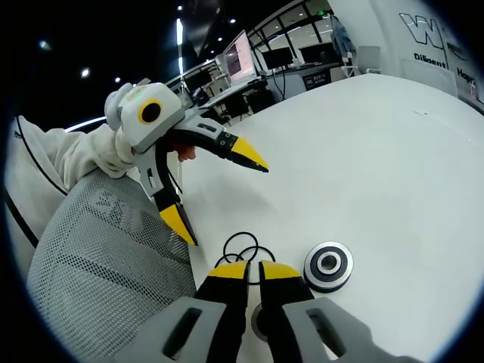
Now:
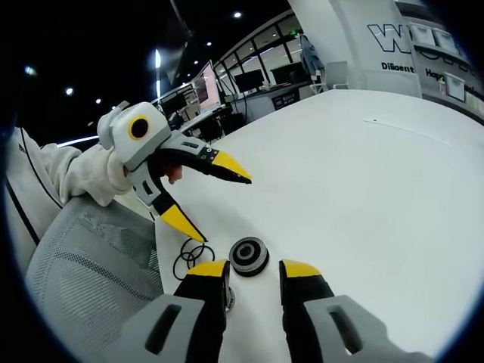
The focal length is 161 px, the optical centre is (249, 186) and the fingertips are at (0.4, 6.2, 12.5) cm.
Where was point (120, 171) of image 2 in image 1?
[129, 150]
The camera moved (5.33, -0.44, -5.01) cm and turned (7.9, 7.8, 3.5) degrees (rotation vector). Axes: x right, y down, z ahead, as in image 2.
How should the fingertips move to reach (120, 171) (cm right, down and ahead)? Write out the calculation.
Same point in image 1: (129, 150)
Lens distortion: too large to triangulate
Depth by eye ≈ 17.6 cm
Right of the camera ≈ -18.6 cm
Down from the camera ≈ -2.2 cm
Offset = (right, down, depth) − fingertips = (-18.6, -2.2, 17.6) − (0.4, 6.2, 12.5) = (-19.0, -8.4, 5.1) cm
Would closing now pinch that exact spot? no
